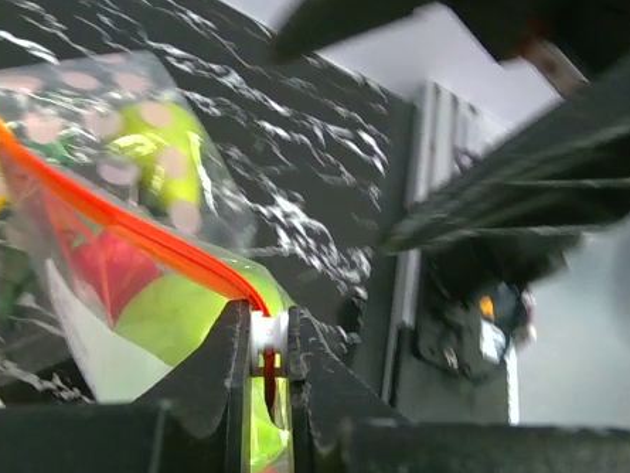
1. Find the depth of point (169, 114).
40.5 cm
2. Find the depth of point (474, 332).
52.9 cm
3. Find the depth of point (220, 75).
56.3 cm
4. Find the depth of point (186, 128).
41.1 cm
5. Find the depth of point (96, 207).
18.9 cm
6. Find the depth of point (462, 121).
74.1 cm
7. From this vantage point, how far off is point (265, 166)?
52.7 cm
